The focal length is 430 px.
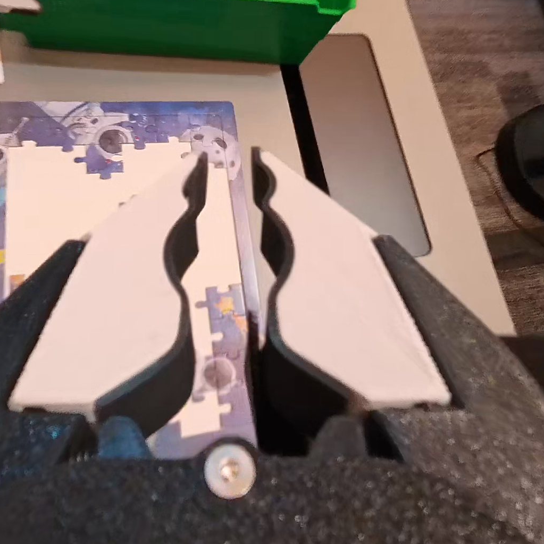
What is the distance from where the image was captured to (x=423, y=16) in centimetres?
139.3

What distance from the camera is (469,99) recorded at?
54.82 inches

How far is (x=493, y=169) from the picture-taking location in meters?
1.383

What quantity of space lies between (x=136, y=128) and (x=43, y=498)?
0.369 m

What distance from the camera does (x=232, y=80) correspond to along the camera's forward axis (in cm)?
40.5

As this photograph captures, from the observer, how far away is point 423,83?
1.554 ft

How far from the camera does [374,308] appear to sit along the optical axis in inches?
3.22

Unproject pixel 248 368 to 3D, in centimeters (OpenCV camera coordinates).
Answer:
(-2.2, 7.5, 37.4)

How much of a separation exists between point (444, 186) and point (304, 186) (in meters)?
0.395

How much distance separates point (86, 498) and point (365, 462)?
0.109 ft

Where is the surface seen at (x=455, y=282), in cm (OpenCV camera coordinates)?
(17.8, 0.4, 44.6)

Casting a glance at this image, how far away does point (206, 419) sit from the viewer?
1.180 ft

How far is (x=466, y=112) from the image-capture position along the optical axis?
4.528 ft

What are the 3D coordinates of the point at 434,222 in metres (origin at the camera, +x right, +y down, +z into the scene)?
(0.163, -0.056, 0.449)

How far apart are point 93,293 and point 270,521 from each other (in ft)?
0.161

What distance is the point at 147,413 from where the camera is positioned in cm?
7.4
